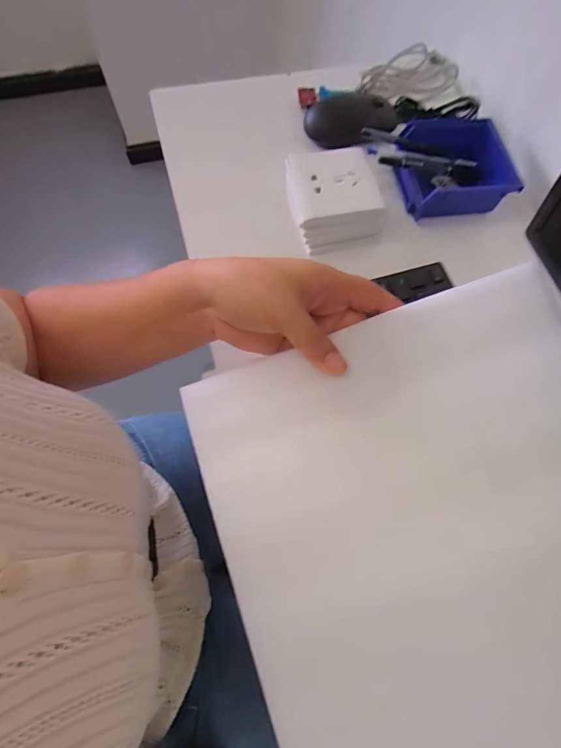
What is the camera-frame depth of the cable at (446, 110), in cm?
52.4
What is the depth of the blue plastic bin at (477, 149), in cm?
47.7
